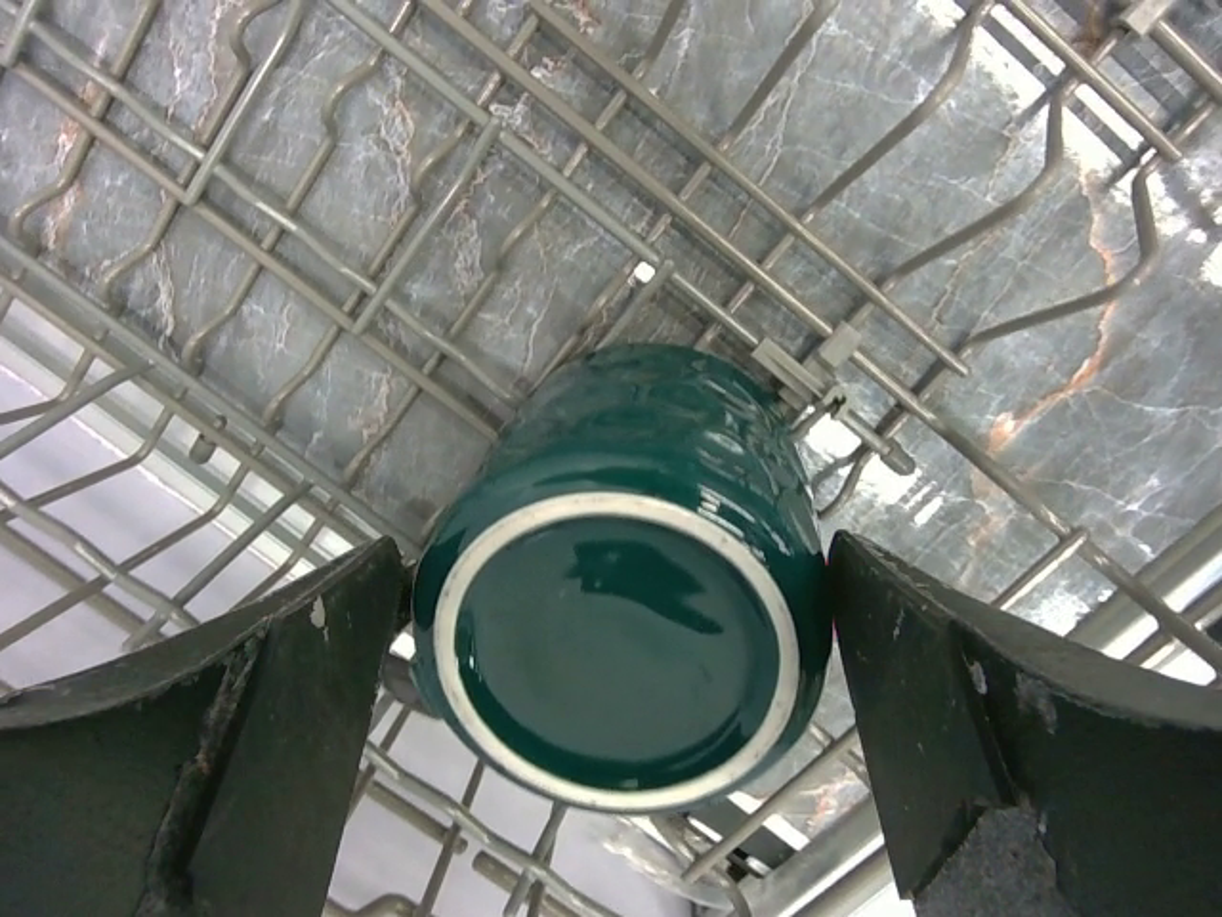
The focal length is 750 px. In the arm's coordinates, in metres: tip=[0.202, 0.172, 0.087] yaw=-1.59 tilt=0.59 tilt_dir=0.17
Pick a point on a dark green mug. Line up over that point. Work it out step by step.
Dark green mug: pixel (621, 610)
Going straight down, the gripper lands at: (613, 554)
Gap right in the picture ≈ 0.004 m
Gap up in the picture ≈ -0.003 m
Picture right, in the arm's axes = (cos(yaw), sin(yaw)) = (cos(-1.59), sin(-1.59)) = (-0.019, -1.000)
Picture up, in the arm's axes = (-sin(yaw), cos(yaw)) = (1.000, -0.019)
Move = gap right × picture right + gap up × picture up = 0.004 × (-0.019, -1.000) + (-0.003) × (1.000, -0.019) = (-0.003, -0.004) m
Goal = tip + move = (0.202, 0.172) + (-0.003, -0.004) = (0.199, 0.168) m
Distance to move = √((-0.003)² + (-0.004)²) = 0.005 m
Lined up before the move (within 0.02 m)? 0.005 < 0.02, so yes
